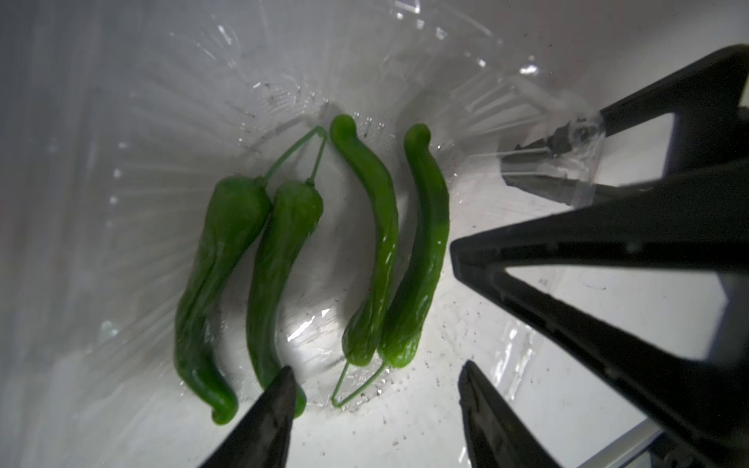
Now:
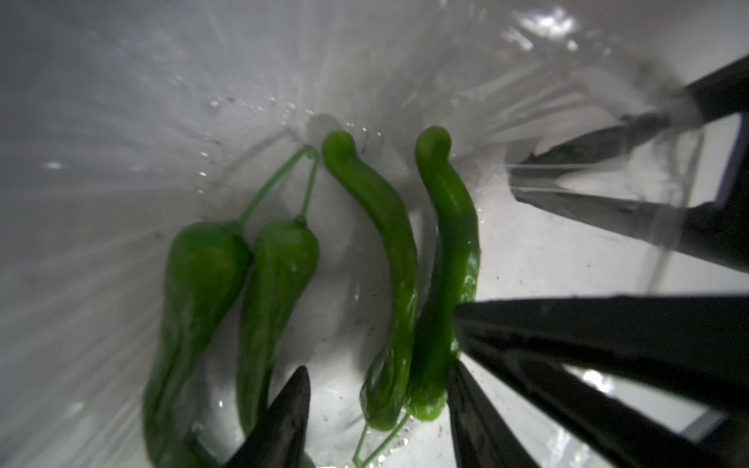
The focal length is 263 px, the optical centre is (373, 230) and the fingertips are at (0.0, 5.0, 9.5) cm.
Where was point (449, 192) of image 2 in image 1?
[431, 171]
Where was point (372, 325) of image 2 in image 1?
[358, 281]
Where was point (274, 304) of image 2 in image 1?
[288, 240]
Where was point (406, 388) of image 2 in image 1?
[382, 331]
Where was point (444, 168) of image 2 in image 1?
[424, 154]
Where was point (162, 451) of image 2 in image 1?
[187, 352]
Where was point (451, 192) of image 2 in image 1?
[432, 171]
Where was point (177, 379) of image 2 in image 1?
[208, 291]
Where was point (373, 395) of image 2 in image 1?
[353, 333]
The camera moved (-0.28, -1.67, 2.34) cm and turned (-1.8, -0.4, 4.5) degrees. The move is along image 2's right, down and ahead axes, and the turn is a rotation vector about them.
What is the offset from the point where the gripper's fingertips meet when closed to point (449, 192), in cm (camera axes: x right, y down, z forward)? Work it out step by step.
Same point in image 1: (431, 171)
Lens distortion: small
Without the rotation = (431, 171) rotated by (1.8, 0.4, -4.5) degrees = (428, 158)
Shift in y = 158 − 192 = -34 px
Pixels from centre = 158 − 230 = -72 px
Depth = (focal length × move down − pixels from centre × move ahead) ÷ shift = (263 × (-1.67) − (-72) × 2.34) ÷ (-34) = (-439.21 − (-168.48)) ÷ (-34) = -270.73 ÷ (-34) = 8.0 cm
Right of the camera = (x − centre x) × depth ÷ focal length = (449 − 373) × 8.0 ÷ 263 = 2.3 cm
Down from the camera = (y − centre y) × depth ÷ focal length = (192 − 230) × 8.0 ÷ 263 = -1.2 cm
Offset = (right, down, depth) − fingertips = (2.3, -1.2, 8.0) − (0.0, 5.0, 9.5) = (2.3, -6.2, -1.5) cm
Would closing now pinch that exact spot? no
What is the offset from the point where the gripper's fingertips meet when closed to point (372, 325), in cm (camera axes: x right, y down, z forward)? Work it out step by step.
Same point in image 1: (358, 281)
Lens distortion: small
Without the rotation = (358, 281) rotated by (1.8, 0.4, -4.5) degrees = (364, 273)
Shift in y = 273 − 325 = -52 px
Pixels from centre = 273 − 230 = 43 px
Depth = (focal length × move down − pixels from centre × move ahead) ÷ shift = (263 × (-1.67) − 43 × 2.34) ÷ (-52) = (-439.21 − 100.62) ÷ (-52) = -539.83 ÷ (-52) = 10.4 cm
Right of the camera ≈ 0.0 cm
Down from the camera ≈ 3.6 cm
Offset = (right, down, depth) − fingertips = (0.0, 3.6, 10.4) − (0.0, 5.0, 9.5) = (0.0, -1.4, 0.9) cm
Would closing now pinch that exact spot? maybe
